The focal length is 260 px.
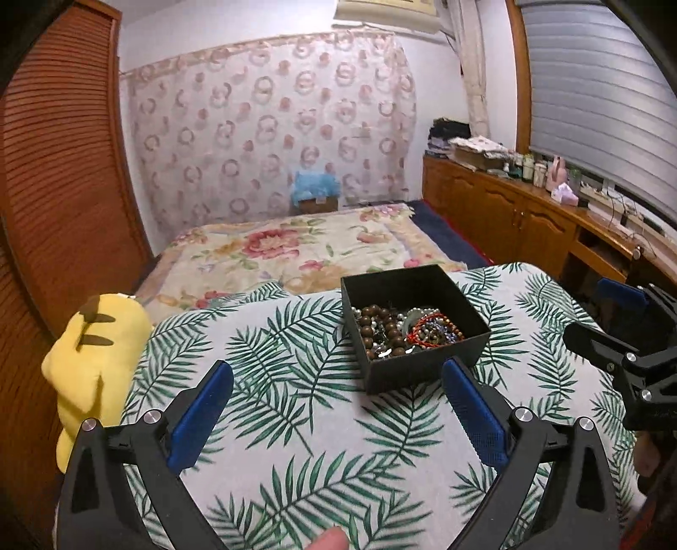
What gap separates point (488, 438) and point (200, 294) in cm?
94.7

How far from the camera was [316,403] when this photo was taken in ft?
0.77

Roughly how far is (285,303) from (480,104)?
2.19m

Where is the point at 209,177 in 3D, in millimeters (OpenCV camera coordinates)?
(-1005, -863, 1717)

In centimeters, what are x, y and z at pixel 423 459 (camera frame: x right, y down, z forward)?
(7.3, 14.7, 18.0)

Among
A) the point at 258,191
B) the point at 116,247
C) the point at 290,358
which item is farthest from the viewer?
the point at 258,191

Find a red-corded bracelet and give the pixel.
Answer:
(432, 328)

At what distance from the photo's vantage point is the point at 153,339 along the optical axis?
302mm

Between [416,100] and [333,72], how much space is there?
729 mm

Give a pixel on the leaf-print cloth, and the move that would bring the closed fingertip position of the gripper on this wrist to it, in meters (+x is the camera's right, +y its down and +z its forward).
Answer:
(296,423), offset (-0.038, 0.091, 0.086)

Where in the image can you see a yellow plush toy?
(95, 356)

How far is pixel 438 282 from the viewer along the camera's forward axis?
0.31m

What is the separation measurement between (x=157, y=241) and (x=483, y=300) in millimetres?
2388

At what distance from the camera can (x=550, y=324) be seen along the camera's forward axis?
285mm

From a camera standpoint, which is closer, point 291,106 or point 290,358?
point 290,358

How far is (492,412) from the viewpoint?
68 mm

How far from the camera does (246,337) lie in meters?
0.31

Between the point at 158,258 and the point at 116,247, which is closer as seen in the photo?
the point at 116,247

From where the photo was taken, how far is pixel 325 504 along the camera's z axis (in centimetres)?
15.3

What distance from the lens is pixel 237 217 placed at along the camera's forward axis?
6.443 feet
